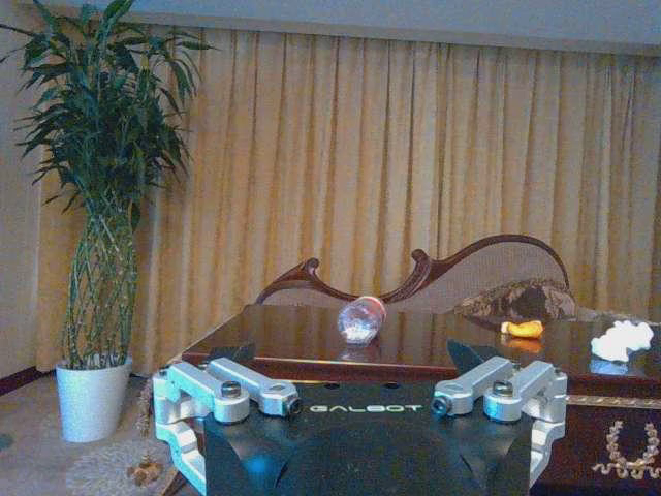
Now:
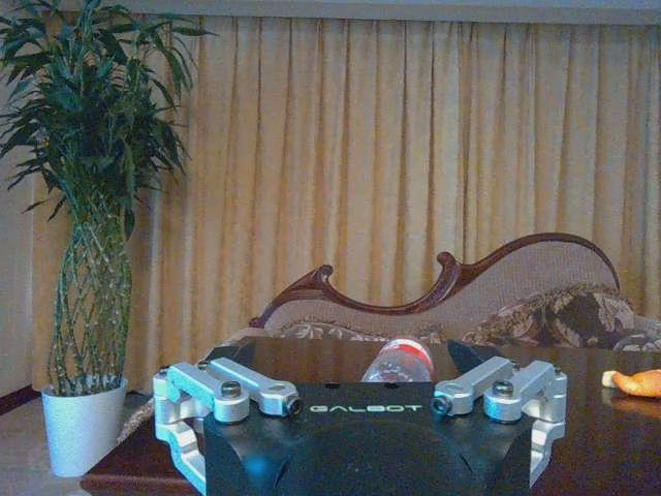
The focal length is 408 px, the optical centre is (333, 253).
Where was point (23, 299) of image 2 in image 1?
[30, 285]
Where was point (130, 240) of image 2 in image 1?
[136, 232]
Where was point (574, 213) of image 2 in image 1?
[535, 217]
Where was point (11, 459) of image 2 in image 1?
[26, 427]
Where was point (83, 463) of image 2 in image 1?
[92, 430]
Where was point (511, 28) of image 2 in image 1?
[484, 50]
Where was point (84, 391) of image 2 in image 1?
[93, 366]
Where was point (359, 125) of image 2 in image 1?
[346, 133]
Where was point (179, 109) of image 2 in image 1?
[183, 115]
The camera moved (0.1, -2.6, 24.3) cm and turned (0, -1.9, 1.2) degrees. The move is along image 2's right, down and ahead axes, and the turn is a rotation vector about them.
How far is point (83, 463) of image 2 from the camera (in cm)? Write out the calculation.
In image 1: (92, 430)
Lens distortion: small
With the camera's turn undone = (92, 430) rotated by (0, 1.9, -1.2) degrees = (114, 431)
Shift in y = 431 - 463 = -32 px
Pixels from centre = 431 - 253 = 178 px
Depth = (focal length × move down - pixels from centre × move ahead) / shift = (408 × (-2.6) - 178 × 24.3) / (-32) = (-1060.8 - 4325.4) / (-32) = -5386.2 / (-32) = 168.3 cm
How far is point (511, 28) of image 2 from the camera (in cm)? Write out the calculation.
In image 1: (484, 50)
Lens distortion: small
With the camera's turn undone = (484, 50) rotated by (0, 1.9, -1.2) degrees = (495, 44)
Shift in x = 495 - 511 = -16 px
Pixels from centre = 495 - 333 = 162 px
Depth = (focal length × move right - pixels from centre × move ahead) / shift = (408 × 0.1 - 162 × 24.3) / (-16) = (40.8 - 3936.6) / (-16) = -3895.8 / (-16) = 243.5 cm
